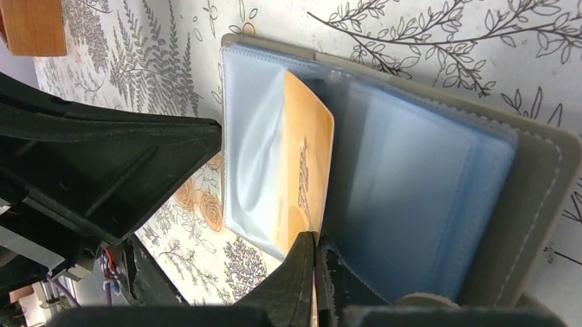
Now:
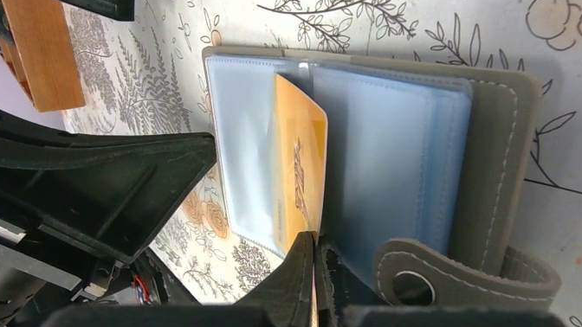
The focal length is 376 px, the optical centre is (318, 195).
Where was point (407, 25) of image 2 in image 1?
[482, 83]
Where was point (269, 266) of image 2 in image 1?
[265, 270]
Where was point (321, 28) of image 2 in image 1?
[380, 57]
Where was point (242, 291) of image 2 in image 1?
[228, 286]
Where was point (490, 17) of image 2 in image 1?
[578, 102]
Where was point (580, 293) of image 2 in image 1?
out of view
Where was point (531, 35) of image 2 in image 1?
out of view
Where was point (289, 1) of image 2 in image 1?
[348, 19]
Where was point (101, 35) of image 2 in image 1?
out of view
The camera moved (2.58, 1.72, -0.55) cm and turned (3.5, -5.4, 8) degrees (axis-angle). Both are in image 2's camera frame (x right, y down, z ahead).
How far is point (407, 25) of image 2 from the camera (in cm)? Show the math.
Same point in image 1: (482, 83)
Lens distortion: small
With the camera's turn undone = (482, 83) rotated by (-3.5, 5.4, -8) degrees = (506, 78)
Disparity in x = 506 − 407 = 99 px
Pixels from centre = 506 − 318 = 188 px
Depth = (focal length × move right − pixels from centre × move ahead) ÷ disparity = (376 × 2.58 − 188 × (-0.55)) ÷ 99 = (970.08 − (-103.4)) ÷ 99 = 1073.48 ÷ 99 = 10.8 cm
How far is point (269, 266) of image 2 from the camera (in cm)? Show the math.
Same point in image 1: (265, 270)
Lens distortion: small
With the camera's turn undone = (265, 270) rotated by (-3.5, 5.4, -8) degrees = (313, 298)
Disparity in x = 313 − 269 = 44 px
Pixels from centre = 313 − 318 = -5 px
Depth = (focal length × move right − pixels from centre × move ahead) ÷ disparity = (376 × 2.58 − (-5) × (-0.55)) ÷ 44 = (970.08 − 2.75) ÷ 44 = 967.33 ÷ 44 = 22.0 cm
